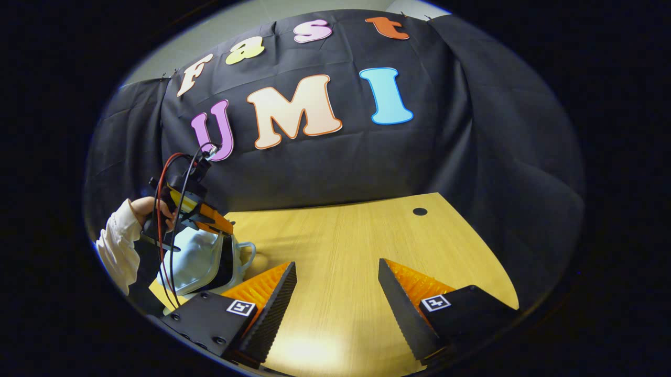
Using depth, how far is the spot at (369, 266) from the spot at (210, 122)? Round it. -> That's roughly 0.96m.
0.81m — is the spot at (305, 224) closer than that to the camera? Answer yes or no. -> yes
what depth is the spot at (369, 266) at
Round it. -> It's 0.38m away.
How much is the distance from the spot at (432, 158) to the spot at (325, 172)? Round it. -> My estimate is 0.45m.
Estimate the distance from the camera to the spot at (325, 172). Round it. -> 0.68m from the camera.
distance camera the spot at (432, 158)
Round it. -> About 0.60m.
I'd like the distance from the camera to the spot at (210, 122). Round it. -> Roughly 0.59m from the viewpoint.
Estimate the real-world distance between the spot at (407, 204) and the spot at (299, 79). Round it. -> 0.74m
